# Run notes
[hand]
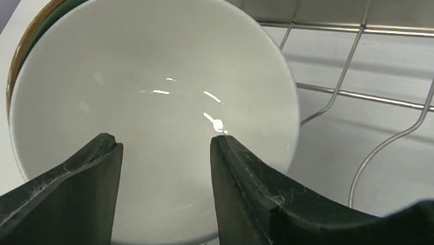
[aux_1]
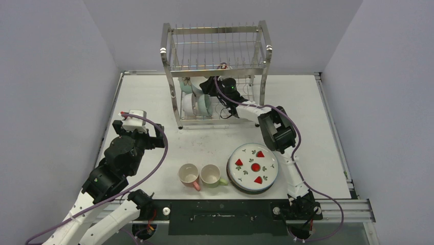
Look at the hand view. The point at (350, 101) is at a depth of 237 millimeters.
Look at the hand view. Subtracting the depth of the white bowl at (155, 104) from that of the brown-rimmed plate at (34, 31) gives -26 millimeters.
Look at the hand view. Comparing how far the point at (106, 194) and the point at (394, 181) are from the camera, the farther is the point at (394, 181).
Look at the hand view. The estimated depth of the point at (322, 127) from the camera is 239 millimeters.
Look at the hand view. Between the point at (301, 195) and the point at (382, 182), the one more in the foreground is the point at (301, 195).
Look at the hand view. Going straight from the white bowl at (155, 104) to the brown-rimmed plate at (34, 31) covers 64 millimeters.
